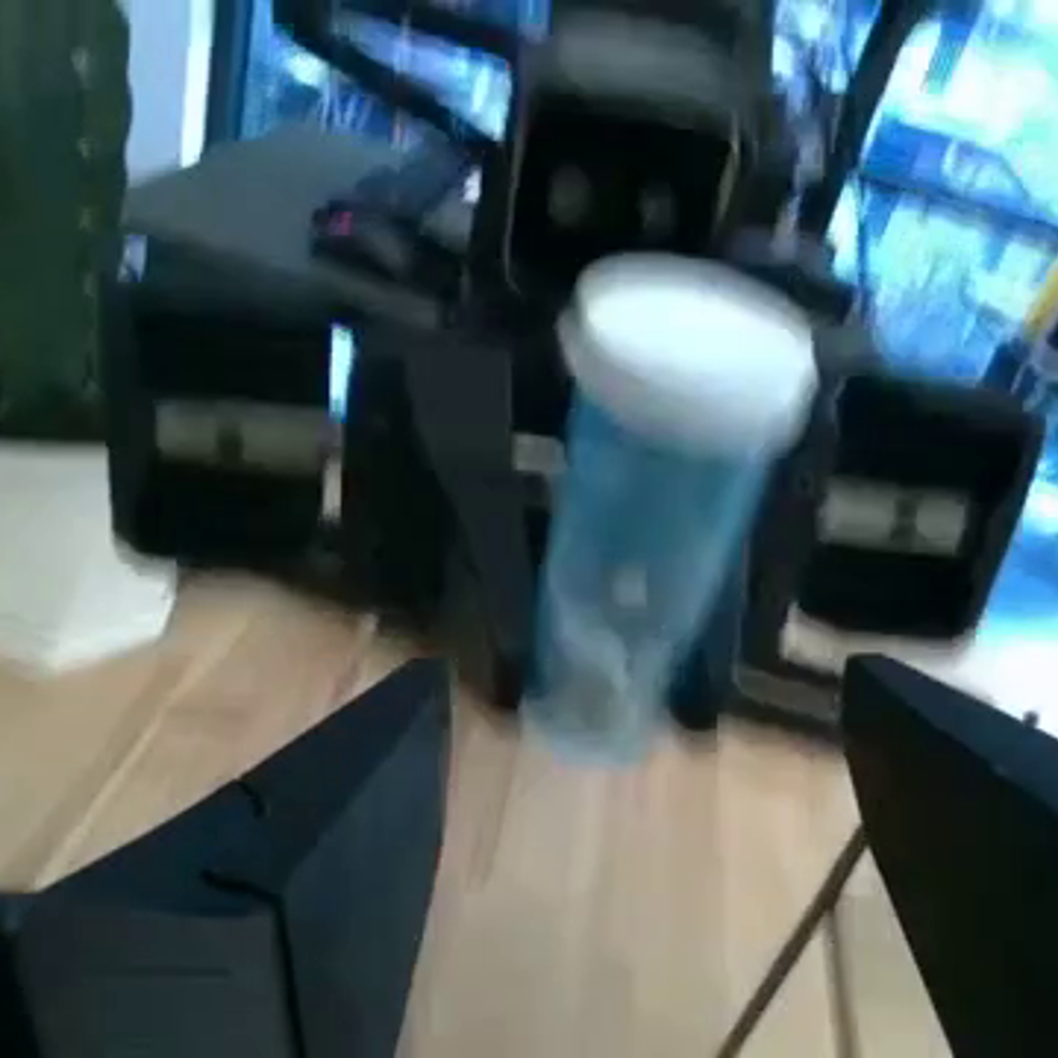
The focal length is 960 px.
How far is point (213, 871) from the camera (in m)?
0.060
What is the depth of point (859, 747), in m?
0.101
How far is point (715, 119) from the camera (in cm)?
19.0
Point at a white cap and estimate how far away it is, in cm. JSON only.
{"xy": [686, 339], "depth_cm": 10.2}
